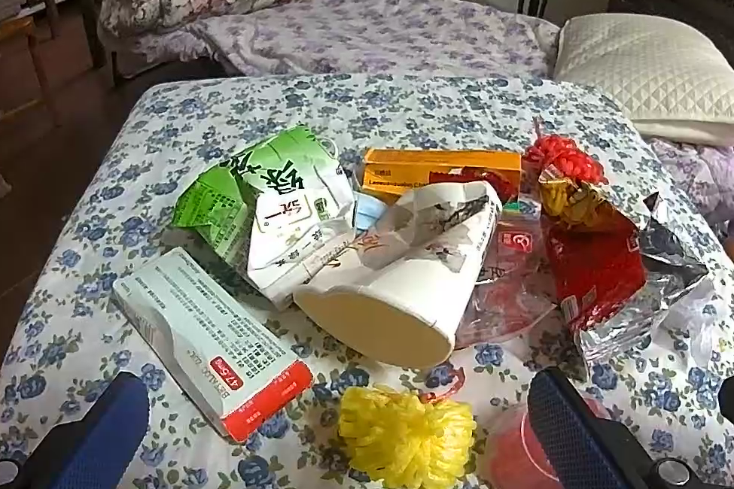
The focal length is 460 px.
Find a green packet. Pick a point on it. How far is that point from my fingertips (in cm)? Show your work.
Where the fingertips would meet: at (339, 365), depth ~ 13.1 cm
Green packet: at (216, 205), depth ~ 22.4 cm
Forward = object depth - fingertip depth = 22.4 - 13.1 = 9.3 cm
Right of the fingertips ~ -6.1 cm
Down from the fingertips ~ -5.4 cm
Distance = sqrt(forward**2 + right**2 + down**2) = sqrt(9.3**2 + (-6.1)**2 + (-5.4)**2) = 12.4 cm
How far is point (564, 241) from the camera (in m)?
0.232
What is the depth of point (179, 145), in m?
0.347
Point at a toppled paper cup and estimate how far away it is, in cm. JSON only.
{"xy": [391, 296], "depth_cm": 16.3}
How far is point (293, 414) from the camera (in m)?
0.196
